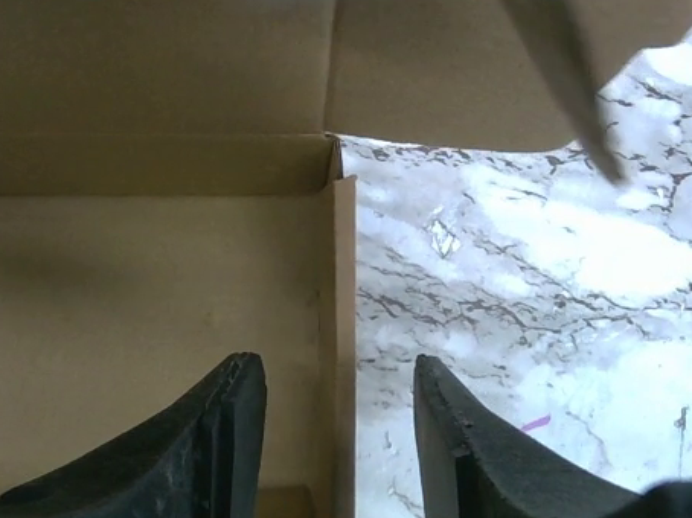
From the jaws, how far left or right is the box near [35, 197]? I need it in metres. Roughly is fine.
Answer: 0.09 to the left
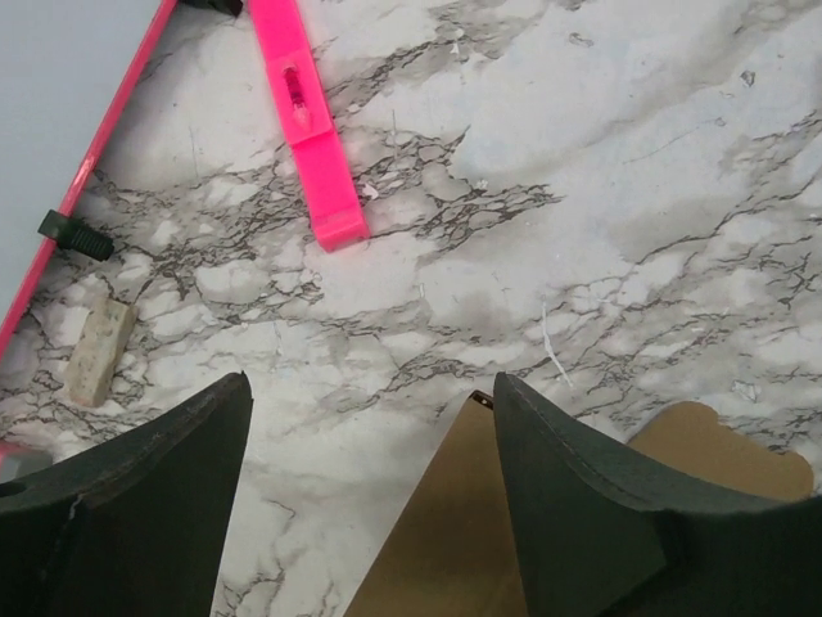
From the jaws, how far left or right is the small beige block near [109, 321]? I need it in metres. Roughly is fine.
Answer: 0.14 to the left
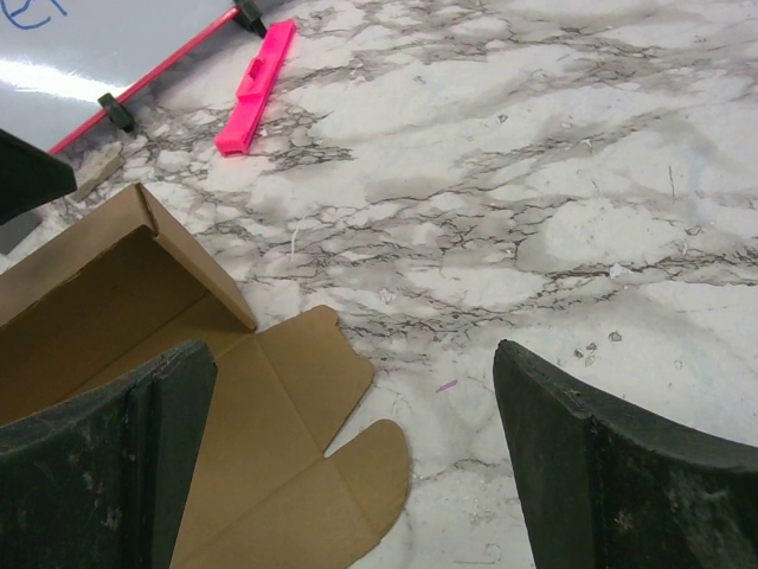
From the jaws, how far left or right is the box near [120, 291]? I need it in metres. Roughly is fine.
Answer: 0.14 to the left
